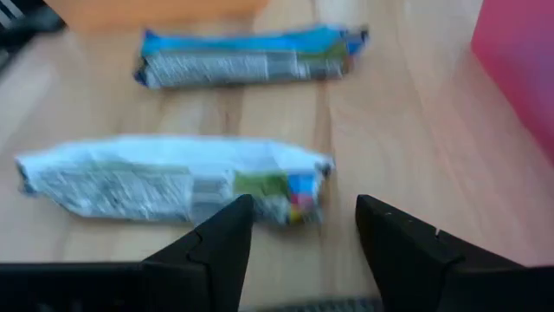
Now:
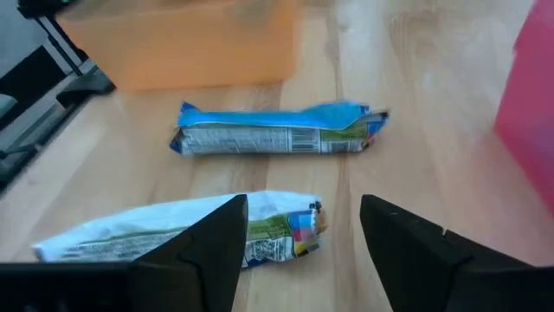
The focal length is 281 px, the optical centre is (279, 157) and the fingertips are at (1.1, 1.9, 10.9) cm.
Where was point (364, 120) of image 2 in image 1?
[344, 42]
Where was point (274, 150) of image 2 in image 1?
[249, 76]
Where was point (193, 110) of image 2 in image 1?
[157, 37]
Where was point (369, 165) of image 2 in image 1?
[350, 88]
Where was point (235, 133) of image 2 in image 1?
[206, 61]
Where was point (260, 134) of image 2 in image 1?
[234, 61]
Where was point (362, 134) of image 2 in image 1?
[341, 57]
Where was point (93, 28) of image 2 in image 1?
out of view
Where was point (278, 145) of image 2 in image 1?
[253, 71]
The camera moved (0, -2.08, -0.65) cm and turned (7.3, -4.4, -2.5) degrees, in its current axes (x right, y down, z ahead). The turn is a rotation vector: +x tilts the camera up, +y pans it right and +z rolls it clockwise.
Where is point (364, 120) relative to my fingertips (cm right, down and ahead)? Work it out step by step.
Match in image 1: (344, 42)
Lens distortion: small
With the camera's turn undone = (344, 42) rotated by (-7.3, 4.4, 2.5) degrees = (368, 83)
Parallax in y = 83 − 120 = -37 px
Pixels from centre = 83 − 157 = -74 px
Depth = (focal length × move down − pixels from centre × move ahead) / parallax = (281 × (-2.08) − (-74) × (-0.65)) / (-37) = (-584.48 − 48.1) / (-37) = -632.58 / (-37) = 17.1 cm
Right of the camera = (x − centre x) × depth / focal length = (364 − 279) × 17.1 / 281 = 5.2 cm
Down from the camera = (y − centre y) × depth / focal length = (120 − 157) × 17.1 / 281 = -2.3 cm
Offset = (right, down, depth) − fingertips = (5.2, -2.3, 17.1) − (1.1, 1.9, 10.9) = (4.1, -4.2, 6.2) cm
Between the fingers? no
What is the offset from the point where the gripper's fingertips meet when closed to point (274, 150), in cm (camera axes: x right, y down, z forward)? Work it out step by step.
Match in image 1: (249, 76)
Lens distortion: small
With the camera's turn undone = (249, 76) rotated by (-7.3, 4.4, 2.5) degrees = (274, 113)
Parallax in y = 113 − 150 = -37 px
Pixels from centre = 113 − 157 = -44 px
Depth = (focal length × move down − pixels from centre × move ahead) / parallax = (281 × (-2.08) − (-44) × (-0.65)) / (-37) = (-584.48 − 28.6) / (-37) = -613.08 / (-37) = 16.6 cm
Right of the camera = (x − centre x) × depth / focal length = (274 − 279) × 16.6 / 281 = -0.3 cm
Down from the camera = (y − centre y) × depth / focal length = (150 − 157) × 16.6 / 281 = -0.4 cm
Offset = (right, down, depth) − fingertips = (-0.3, -0.4, 16.6) − (1.1, 1.9, 10.9) = (-1.4, -2.3, 5.7) cm
Between the fingers? no
